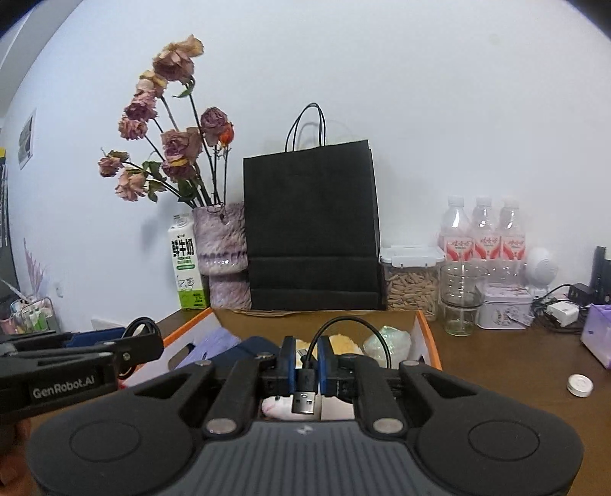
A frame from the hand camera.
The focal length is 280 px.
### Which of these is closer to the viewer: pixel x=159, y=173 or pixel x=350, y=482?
Pixel x=350, y=482

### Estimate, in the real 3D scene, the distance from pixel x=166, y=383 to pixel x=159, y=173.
634 mm

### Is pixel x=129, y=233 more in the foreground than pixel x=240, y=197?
Nope

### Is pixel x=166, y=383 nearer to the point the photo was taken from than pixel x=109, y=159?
Yep

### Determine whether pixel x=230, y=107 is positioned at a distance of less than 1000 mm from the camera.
Yep

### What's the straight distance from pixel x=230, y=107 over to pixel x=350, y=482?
749 mm

